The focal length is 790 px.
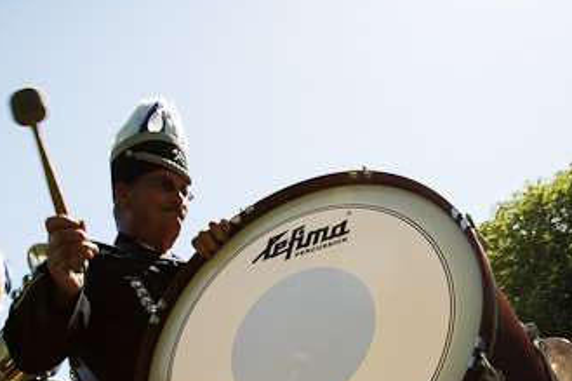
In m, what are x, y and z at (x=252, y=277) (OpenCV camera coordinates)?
(-0.09, 0.25, 2.25)

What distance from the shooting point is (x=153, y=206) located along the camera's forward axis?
2.85 metres

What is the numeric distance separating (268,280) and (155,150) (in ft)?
2.90

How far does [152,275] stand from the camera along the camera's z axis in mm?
2634

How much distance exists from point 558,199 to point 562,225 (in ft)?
2.94

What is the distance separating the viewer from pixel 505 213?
1121 inches

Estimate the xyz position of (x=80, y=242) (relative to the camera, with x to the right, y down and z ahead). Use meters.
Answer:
(-0.59, 0.15, 2.28)

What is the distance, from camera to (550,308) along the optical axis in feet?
81.1

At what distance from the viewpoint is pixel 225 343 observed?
2159 millimetres

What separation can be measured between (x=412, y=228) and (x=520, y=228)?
2660 centimetres

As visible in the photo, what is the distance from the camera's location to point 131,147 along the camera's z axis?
9.50 ft

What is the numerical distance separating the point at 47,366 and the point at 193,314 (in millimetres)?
474

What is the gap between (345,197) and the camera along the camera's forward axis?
223 cm

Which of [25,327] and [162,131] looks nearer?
[25,327]

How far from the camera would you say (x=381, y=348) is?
1896mm

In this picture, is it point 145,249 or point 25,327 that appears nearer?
point 25,327

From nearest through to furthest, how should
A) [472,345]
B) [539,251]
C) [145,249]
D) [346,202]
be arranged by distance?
[472,345]
[346,202]
[145,249]
[539,251]

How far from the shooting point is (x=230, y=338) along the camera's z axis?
216 cm

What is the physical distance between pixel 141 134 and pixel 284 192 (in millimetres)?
778

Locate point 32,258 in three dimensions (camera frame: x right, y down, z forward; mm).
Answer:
(-1109, 300, 3463)

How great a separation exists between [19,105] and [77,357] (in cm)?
79

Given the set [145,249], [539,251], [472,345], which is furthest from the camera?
[539,251]

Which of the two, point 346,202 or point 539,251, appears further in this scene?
point 539,251
